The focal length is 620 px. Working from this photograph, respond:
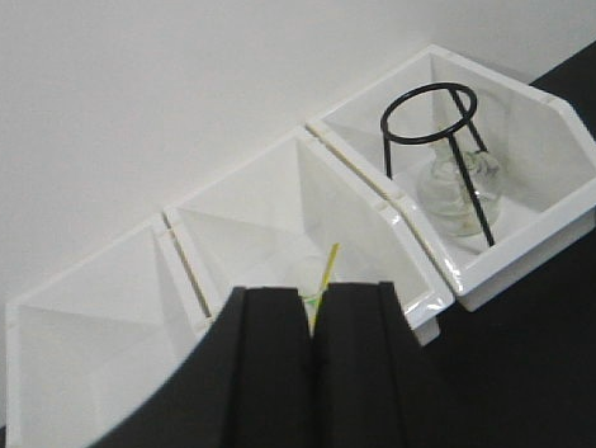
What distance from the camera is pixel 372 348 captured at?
103 mm

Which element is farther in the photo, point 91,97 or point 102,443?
point 91,97

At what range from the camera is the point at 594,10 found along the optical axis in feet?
2.278

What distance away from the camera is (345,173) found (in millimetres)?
522

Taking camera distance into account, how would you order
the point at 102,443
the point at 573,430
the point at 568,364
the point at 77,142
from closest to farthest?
the point at 102,443
the point at 573,430
the point at 568,364
the point at 77,142

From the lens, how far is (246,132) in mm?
593

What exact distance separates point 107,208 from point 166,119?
3.86 inches

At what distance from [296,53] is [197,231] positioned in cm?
19.0

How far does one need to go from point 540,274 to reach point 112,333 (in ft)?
1.303

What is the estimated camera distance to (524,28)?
0.668 metres

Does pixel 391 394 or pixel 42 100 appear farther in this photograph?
pixel 42 100

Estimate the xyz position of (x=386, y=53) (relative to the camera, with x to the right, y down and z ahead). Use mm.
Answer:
(88, -170, 613)

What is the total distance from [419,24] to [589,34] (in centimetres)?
23.9

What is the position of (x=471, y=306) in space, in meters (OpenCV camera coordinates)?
(0.139, 0.066, 0.507)

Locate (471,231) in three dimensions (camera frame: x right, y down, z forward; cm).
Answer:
(15.2, 0.7, 54.8)

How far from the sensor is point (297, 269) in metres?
0.609

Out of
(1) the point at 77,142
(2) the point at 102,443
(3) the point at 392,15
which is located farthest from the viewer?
(3) the point at 392,15

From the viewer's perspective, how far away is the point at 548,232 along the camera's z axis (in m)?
0.466

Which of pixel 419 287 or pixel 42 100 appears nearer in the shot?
pixel 419 287

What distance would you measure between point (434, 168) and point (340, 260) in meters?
0.126

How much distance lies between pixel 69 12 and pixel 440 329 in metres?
0.387

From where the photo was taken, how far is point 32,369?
0.516 meters

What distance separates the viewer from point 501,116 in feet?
1.801
